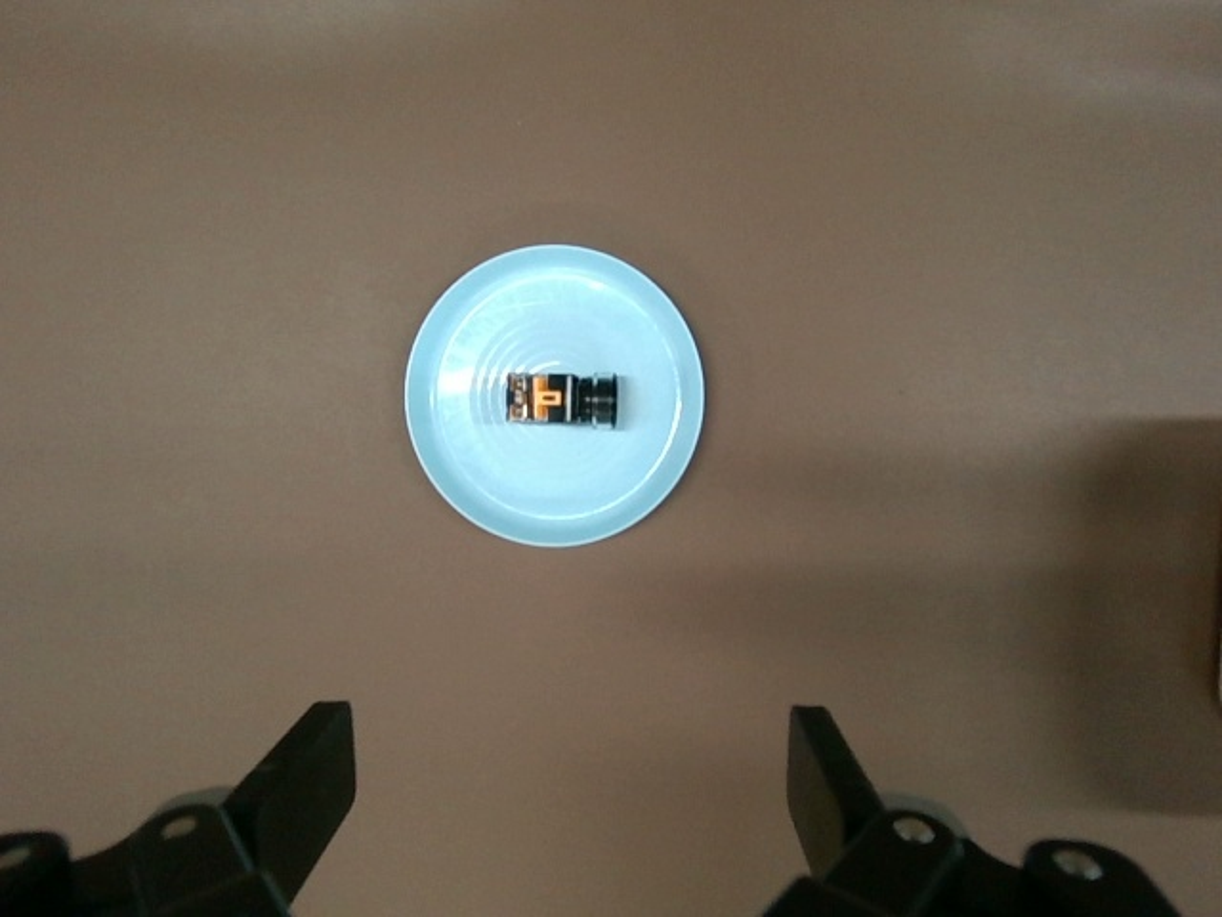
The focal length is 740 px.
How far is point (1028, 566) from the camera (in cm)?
47.2
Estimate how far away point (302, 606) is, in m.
0.489
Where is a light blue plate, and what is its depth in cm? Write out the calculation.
Pixel: (545, 306)
Edge pixels: (554, 245), (554, 545)
Apparent size = 545 - 245 = 300 px
Physical size ≈ 18.5 cm
Distance = focal length × physical size / apparent size = 740 × 18.5 / 300 = 45.6 cm
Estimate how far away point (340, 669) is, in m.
0.491
